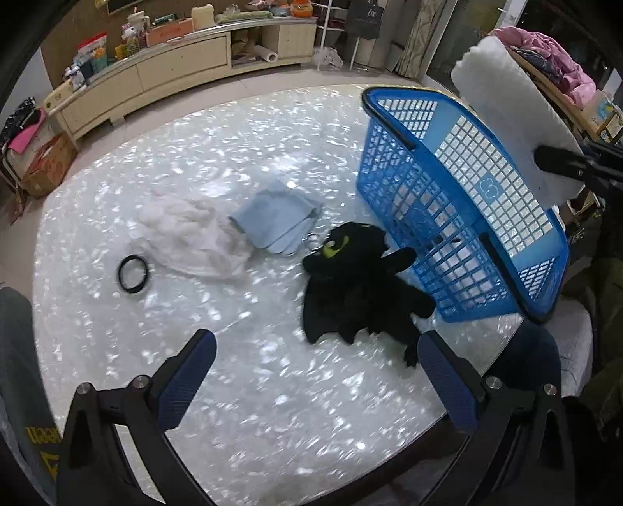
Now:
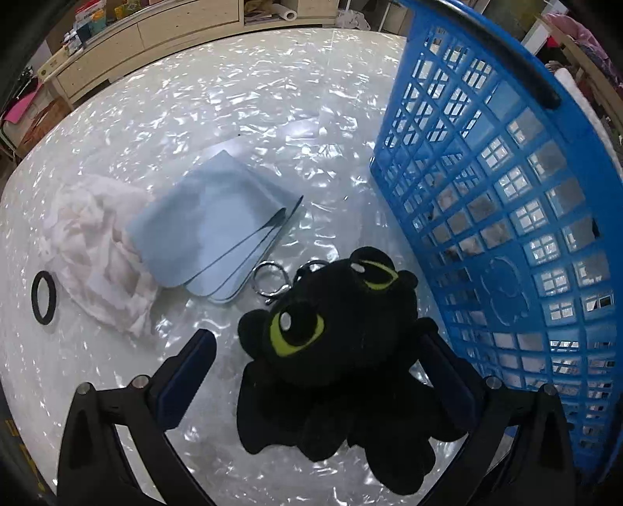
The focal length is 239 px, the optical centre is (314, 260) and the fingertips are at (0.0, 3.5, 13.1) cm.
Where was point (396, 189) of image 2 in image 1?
[372, 195]
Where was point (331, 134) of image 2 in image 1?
[331, 168]
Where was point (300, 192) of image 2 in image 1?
[320, 201]
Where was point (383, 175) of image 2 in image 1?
[363, 189]
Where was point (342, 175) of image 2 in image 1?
[341, 191]
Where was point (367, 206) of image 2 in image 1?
[357, 206]
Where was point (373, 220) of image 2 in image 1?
[361, 212]
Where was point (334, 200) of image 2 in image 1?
[339, 204]
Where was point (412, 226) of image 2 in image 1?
[381, 212]
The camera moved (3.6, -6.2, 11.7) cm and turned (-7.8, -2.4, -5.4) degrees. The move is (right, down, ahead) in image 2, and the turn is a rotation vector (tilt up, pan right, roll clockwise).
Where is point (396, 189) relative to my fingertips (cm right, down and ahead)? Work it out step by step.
Same point in image 1: (372, 195)
Lens distortion: small
Corrected for the turn = (372, 195) rotated by (7.8, 2.4, 5.4) degrees = (394, 164)
Disparity in y = 164 - 189 = -25 px
Pixels from centre = 164 - 260 = -96 px
Depth = (focal length · move down - pixels from centre · move ahead) / disparity = (239 · (-6.2) - (-96) · 11.7) / (-25) = (-1481.8 - (-1123.2)) / (-25) = -358.6 / (-25) = 14.3 cm
Right of the camera ≈ 5.4 cm
Down from the camera ≈ -4.6 cm
From the fingertips = (right, down, depth) - fingertips = (5.4, -4.6, 14.3) - (0.0, 3.5, 13.1) = (5.4, -8.1, 1.2) cm
Between the fingers? no
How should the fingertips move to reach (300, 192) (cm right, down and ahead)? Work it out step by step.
Same point in image 1: (320, 201)
Lens distortion: small
Corrected for the turn = (320, 201) rotated by (7.8, 2.4, 5.4) degrees = (338, 166)
Disparity in x = 338 - 300 = 38 px
Pixels from centre = 338 - 314 = 24 px
Depth = (focal length · move right - pixels from centre · move ahead) / disparity = (239 · 3.6 - 24 · 11.7) / 38 = (860.4 - 280.8) / 38 = 579.6 / 38 = 15.3 cm
Right of the camera ≈ -0.9 cm
Down from the camera ≈ -4.5 cm
From the fingertips = (right, down, depth) - fingertips = (-0.9, -4.5, 15.3) - (0.0, 3.5, 13.1) = (-0.9, -8.0, 2.2) cm
Between the fingers? no
